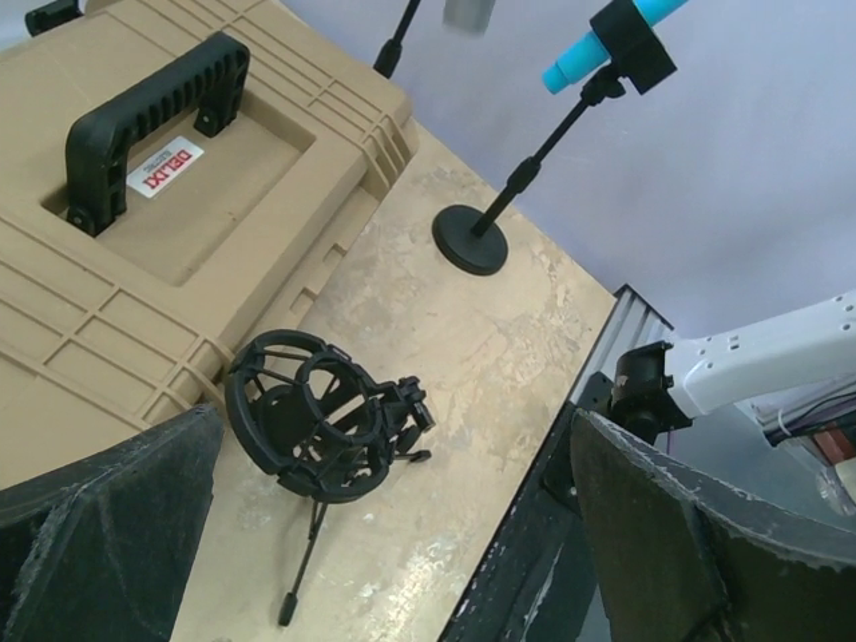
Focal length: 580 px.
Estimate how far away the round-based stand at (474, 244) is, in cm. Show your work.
Actual size ≈ 10.7 cm
Opposite edges: (439, 214), (501, 266)
Size in the image = sqrt((501 - 439)^2 + (266 - 214)^2) = 81 px
Depth = focal length * actual size / size in the image = 580 * 10.7 / 81 = 76.6 cm
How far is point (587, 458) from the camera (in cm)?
13.0
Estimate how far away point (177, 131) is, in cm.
37.3
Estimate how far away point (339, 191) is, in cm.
39.6
